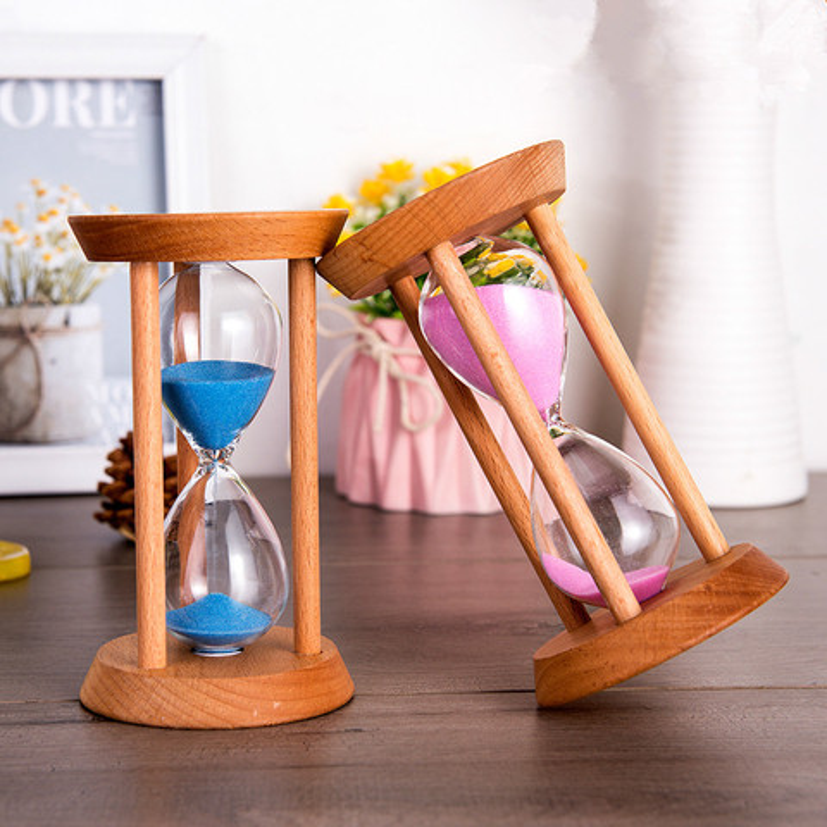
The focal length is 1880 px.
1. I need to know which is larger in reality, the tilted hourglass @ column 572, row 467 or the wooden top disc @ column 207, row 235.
tilted hourglass
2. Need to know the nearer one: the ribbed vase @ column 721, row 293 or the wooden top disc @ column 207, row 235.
wooden top disc
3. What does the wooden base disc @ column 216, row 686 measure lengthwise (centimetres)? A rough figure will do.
8
